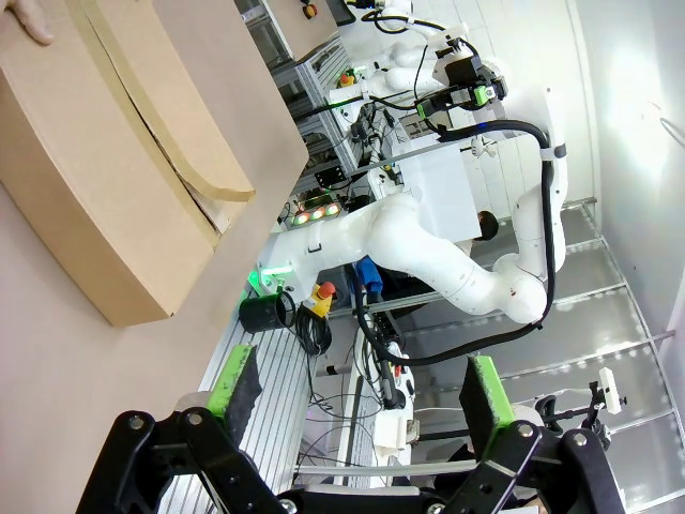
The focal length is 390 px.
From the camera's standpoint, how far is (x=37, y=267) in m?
0.291

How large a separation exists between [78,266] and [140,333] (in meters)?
0.116

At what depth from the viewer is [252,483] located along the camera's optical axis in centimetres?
7.4

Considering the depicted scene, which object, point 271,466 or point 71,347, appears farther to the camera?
point 271,466

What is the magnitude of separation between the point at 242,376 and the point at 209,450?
1.55 inches

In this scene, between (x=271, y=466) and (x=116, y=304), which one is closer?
(x=116, y=304)

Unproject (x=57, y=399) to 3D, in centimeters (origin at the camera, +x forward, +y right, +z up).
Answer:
(27.0, -26.9, -11.2)

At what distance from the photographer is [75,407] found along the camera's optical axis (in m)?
0.286

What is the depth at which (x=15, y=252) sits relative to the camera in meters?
0.269

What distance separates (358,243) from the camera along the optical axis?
76.6 centimetres

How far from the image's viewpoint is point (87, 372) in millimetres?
312

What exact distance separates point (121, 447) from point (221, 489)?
0.029m

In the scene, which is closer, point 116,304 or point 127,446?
point 127,446

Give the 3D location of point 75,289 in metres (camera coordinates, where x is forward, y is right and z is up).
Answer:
(0.328, -0.282, -0.013)

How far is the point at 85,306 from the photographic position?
335 millimetres

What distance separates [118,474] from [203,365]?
0.434 m

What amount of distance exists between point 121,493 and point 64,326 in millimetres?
334

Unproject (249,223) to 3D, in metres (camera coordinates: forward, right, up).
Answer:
(0.688, -0.185, 0.099)

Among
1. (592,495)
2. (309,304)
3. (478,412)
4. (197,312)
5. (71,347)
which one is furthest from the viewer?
(309,304)

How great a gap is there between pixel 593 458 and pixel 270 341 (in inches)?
24.40

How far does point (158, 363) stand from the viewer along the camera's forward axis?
0.404 m

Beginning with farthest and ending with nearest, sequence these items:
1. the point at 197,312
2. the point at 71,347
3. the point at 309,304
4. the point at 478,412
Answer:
the point at 309,304, the point at 197,312, the point at 71,347, the point at 478,412

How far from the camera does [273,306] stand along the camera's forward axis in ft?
2.066
